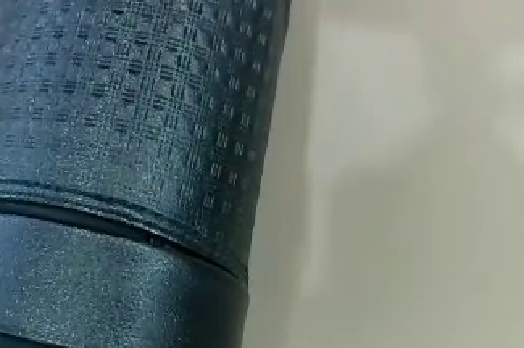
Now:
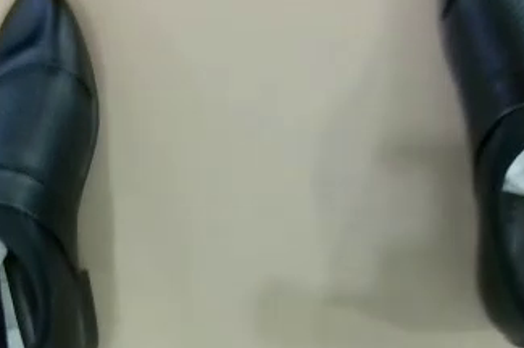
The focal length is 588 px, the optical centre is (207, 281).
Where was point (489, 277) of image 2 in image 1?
out of view
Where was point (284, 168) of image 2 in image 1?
out of view
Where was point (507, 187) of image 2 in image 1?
out of view
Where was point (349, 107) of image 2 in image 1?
out of view
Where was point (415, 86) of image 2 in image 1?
out of view
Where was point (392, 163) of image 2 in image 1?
out of view
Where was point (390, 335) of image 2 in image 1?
out of view
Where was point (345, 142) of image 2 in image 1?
out of view
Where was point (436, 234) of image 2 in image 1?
out of view
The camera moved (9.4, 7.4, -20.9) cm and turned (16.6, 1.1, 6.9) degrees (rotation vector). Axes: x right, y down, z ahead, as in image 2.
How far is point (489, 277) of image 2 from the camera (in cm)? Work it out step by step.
In image 1: out of view, so can't triangulate
Depth: about 28.3 cm
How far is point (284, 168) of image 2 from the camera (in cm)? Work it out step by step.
In image 1: out of view, so can't triangulate
Depth: about 36.1 cm
